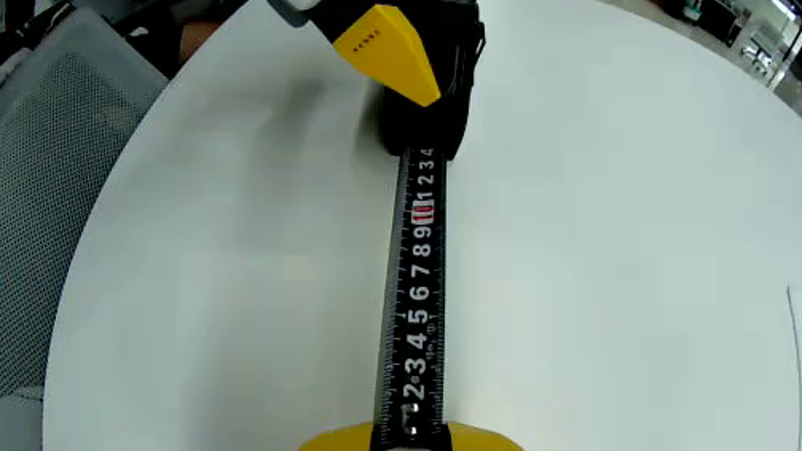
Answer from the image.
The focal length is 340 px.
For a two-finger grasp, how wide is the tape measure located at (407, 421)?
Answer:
I'd estimate 0.023 meters.
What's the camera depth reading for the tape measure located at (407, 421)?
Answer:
Its depth is about 0.113 meters.
